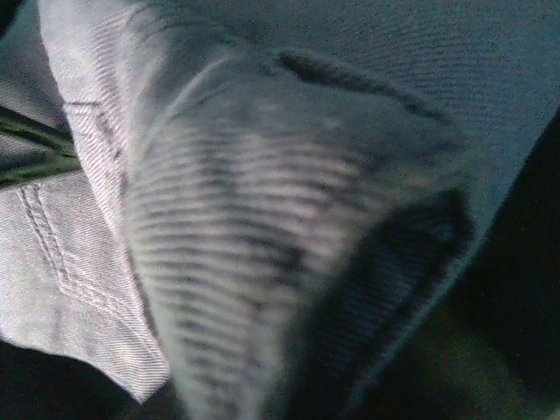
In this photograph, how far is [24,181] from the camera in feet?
0.488

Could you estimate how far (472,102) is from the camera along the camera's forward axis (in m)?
0.098

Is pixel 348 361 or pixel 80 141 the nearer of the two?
pixel 348 361

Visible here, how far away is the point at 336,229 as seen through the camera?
0.064m

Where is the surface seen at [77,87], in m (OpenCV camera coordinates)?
(-0.077, -0.045, 0.128)

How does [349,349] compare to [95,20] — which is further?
[95,20]

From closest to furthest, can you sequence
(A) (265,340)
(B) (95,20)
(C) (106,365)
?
(A) (265,340)
(B) (95,20)
(C) (106,365)

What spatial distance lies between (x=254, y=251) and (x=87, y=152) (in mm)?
95

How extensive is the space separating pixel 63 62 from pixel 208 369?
13.4 centimetres

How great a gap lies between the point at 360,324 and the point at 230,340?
0.088ft

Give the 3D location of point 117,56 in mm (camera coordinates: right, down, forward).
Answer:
(-54, -51, 114)

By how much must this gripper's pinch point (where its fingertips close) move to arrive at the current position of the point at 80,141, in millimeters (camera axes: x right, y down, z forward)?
(-77, -58, 32)

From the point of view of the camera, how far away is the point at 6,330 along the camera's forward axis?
18.3 centimetres

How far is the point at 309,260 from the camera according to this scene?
6.4cm

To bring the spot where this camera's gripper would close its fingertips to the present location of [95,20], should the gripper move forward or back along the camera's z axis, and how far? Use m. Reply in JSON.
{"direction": "forward", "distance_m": 0.027}

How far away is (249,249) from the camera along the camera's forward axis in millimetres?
64

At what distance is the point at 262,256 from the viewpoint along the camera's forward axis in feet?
0.209

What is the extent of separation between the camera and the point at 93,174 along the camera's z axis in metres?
0.127

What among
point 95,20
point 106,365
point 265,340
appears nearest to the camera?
point 265,340

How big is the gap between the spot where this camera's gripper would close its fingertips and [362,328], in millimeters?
30

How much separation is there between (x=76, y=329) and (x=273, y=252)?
6.80 inches

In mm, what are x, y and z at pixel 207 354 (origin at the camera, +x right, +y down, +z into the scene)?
(-13, 27, 62)

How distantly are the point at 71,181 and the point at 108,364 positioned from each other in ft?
0.327

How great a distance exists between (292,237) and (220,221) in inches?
0.58

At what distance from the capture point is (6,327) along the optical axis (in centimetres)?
18.3

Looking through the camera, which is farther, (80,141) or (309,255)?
(80,141)

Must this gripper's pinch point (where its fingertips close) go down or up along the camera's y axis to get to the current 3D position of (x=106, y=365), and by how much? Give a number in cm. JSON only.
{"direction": "down", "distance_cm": 5.3}
